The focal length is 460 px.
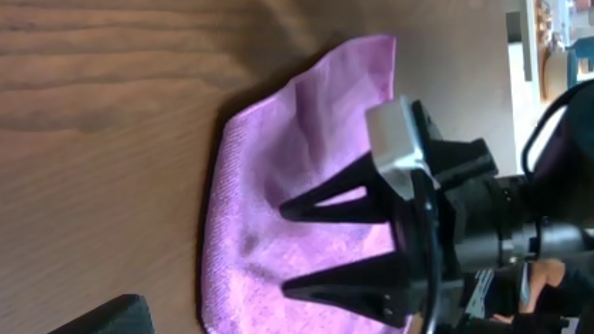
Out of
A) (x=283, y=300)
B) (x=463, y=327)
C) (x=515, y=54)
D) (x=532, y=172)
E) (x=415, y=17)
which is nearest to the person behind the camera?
(x=532, y=172)

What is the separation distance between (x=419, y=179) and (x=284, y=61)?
0.16 m

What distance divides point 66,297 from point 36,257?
0.02m

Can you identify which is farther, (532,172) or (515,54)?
(515,54)

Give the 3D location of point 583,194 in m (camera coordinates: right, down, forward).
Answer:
(0.143, 0.014, 0.214)

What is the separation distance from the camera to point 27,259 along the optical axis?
8.40 inches

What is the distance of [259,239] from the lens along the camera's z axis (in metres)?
0.33

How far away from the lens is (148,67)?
257mm

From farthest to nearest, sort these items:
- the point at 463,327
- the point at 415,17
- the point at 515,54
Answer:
1. the point at 515,54
2. the point at 463,327
3. the point at 415,17

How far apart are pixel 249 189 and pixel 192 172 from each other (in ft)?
0.15

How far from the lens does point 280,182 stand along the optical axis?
343mm

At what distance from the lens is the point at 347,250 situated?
1.354 ft

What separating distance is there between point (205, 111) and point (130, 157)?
5.7cm

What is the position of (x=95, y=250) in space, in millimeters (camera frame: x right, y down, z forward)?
(-95, 40, 237)

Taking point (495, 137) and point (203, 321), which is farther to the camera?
point (495, 137)

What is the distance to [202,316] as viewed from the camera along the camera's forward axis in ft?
0.95

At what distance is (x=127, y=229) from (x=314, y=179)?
6.45 inches

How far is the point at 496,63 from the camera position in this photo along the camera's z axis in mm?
874

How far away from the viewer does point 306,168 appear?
1.204 feet

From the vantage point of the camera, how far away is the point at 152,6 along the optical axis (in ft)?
0.84

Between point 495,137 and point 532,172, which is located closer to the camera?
point 532,172

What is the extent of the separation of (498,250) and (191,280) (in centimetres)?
18.2

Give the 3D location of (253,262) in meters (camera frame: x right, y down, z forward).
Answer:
(-0.028, 0.064, 0.321)
